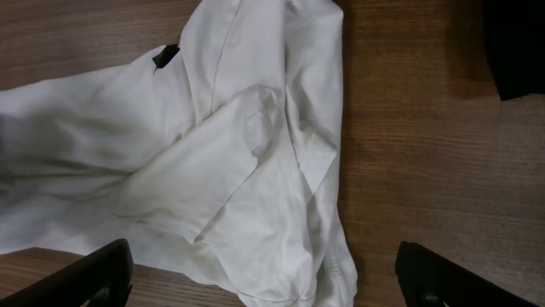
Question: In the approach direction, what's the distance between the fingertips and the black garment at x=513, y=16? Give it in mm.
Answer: 122 mm

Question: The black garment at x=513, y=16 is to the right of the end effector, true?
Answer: yep

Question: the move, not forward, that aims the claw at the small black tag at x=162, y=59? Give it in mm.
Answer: 94 mm left, 46 mm up

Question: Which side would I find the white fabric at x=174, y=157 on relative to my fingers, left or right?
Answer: left

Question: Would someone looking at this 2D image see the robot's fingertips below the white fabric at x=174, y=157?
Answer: yep

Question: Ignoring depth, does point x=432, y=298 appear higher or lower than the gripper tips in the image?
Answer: lower

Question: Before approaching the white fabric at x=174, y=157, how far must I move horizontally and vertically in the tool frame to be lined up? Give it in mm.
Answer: 87 mm left, 37 mm down

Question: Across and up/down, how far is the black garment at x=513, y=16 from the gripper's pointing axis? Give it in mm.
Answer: 153 mm right, 77 mm up

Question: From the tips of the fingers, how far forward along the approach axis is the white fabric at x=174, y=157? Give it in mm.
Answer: 154 mm

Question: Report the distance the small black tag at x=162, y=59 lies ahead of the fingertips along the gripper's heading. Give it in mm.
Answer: 178 mm

